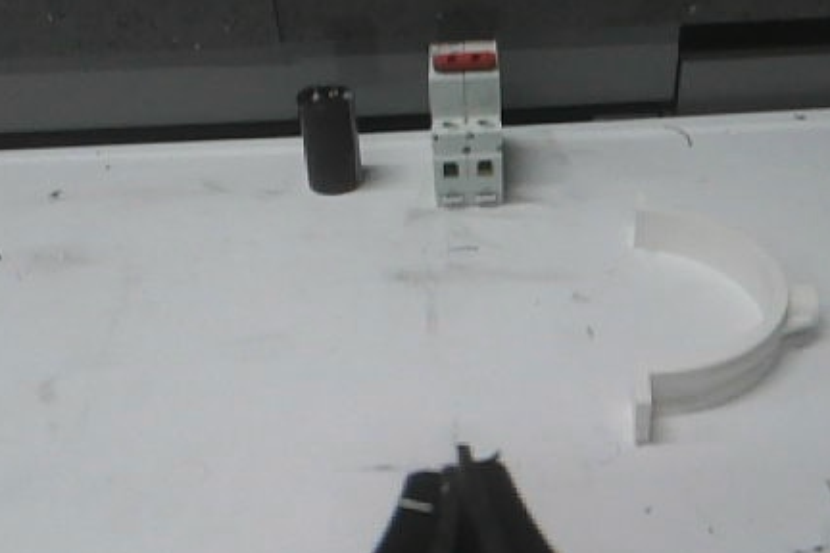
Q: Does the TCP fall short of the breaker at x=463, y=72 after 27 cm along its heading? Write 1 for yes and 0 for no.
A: 1
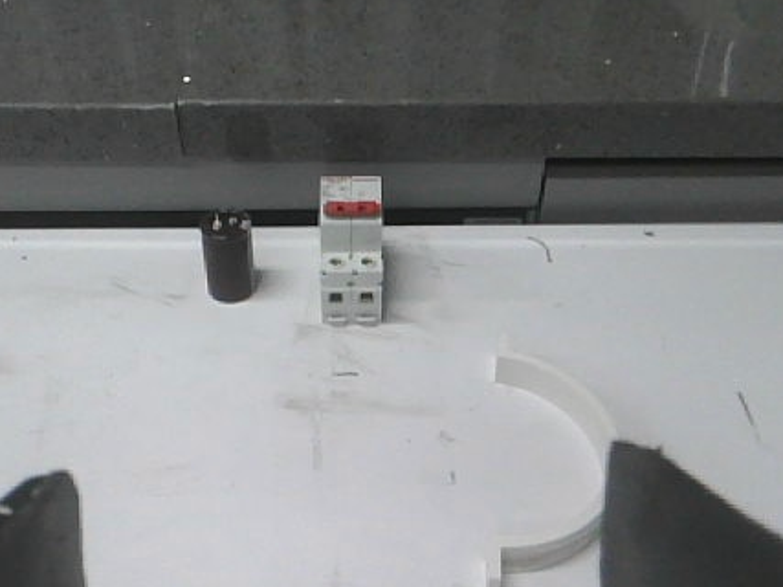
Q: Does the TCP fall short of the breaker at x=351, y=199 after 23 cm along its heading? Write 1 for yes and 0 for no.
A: 1
